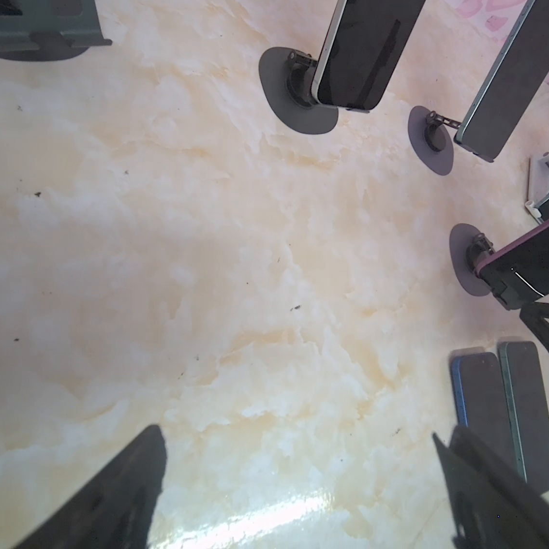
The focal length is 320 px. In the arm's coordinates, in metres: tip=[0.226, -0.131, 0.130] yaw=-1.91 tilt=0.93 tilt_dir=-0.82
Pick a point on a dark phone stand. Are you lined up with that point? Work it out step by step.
Dark phone stand: pixel (467, 260)
Where the gripper would land if it went straight down: (190, 410)
Gap right in the image ≈ 0.302 m
Gap up in the image ≈ 0.136 m
Image right, in the arm's axes = (cos(yaw), sin(yaw)) = (cos(-1.91), sin(-1.91)) = (-0.333, -0.943)
Image up, in the arm's axes = (-sin(yaw), cos(yaw)) = (0.943, -0.333)
Move = gap right × image right + gap up × image up = 0.302 × (-0.333, -0.943) + 0.136 × (0.943, -0.333) = (0.028, -0.330) m
New position = tip + move = (0.226, -0.131) + (0.028, -0.330) = (0.254, -0.461) m
Length of the move = √(0.028² + (-0.330)²) = 0.331 m
Lined up (within 0.02 m)? 0.331 ≥ 0.02, so no
